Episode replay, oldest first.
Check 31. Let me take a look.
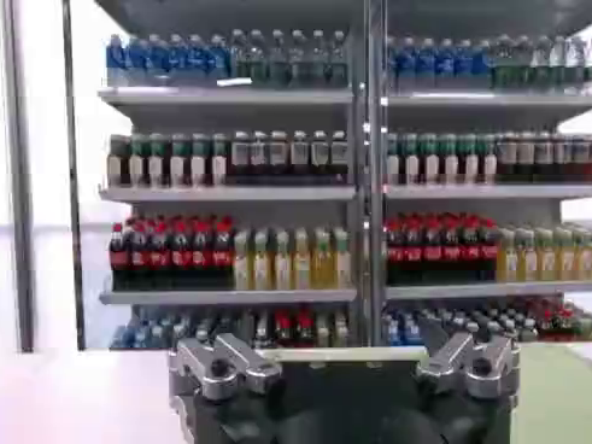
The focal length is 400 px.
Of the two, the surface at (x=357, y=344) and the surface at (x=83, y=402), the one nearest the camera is the surface at (x=83, y=402).
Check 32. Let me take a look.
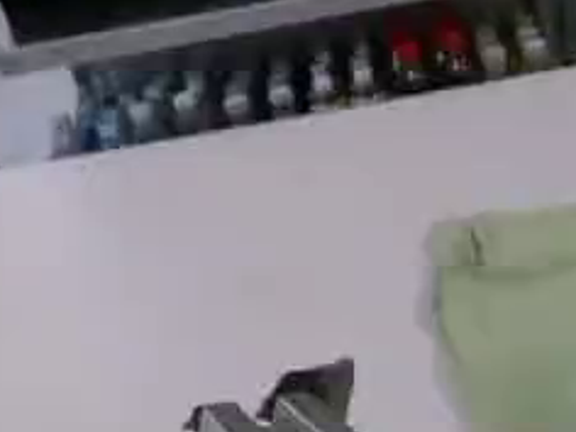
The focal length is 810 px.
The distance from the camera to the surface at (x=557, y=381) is 0.31 metres.
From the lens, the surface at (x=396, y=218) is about 0.45 metres away.
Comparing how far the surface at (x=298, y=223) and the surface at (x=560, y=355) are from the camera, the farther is the surface at (x=298, y=223).
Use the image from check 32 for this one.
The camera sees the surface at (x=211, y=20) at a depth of 1.28 metres.
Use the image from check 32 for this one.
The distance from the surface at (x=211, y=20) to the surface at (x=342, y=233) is 0.89 metres.
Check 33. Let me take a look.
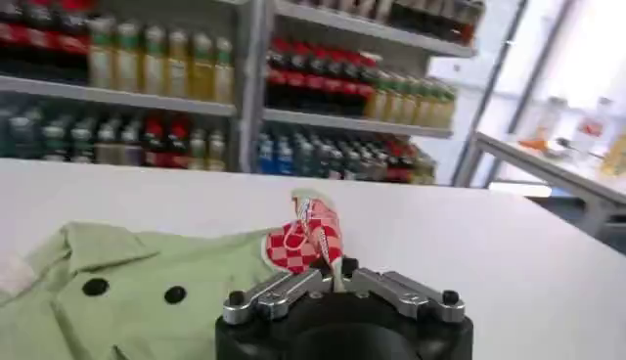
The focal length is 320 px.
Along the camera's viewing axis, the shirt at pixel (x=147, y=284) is 0.28 metres out.
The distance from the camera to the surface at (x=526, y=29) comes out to 2.13 metres.
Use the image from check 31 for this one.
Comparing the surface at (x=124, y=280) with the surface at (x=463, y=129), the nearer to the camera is the surface at (x=124, y=280).
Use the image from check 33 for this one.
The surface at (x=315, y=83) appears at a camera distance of 1.22 metres.
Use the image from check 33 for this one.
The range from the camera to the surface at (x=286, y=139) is 1.40 metres.
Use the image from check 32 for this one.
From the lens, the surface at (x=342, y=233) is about 0.45 metres away.
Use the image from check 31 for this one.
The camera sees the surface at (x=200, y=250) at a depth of 1.41 metres.
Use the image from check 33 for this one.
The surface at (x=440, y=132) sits 1.46 metres from the camera.
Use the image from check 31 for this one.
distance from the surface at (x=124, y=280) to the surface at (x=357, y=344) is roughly 0.85 metres
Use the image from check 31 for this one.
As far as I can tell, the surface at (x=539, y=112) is 1.60 metres from the camera.
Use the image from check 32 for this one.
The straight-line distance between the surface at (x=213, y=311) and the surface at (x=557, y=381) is 0.18 metres.
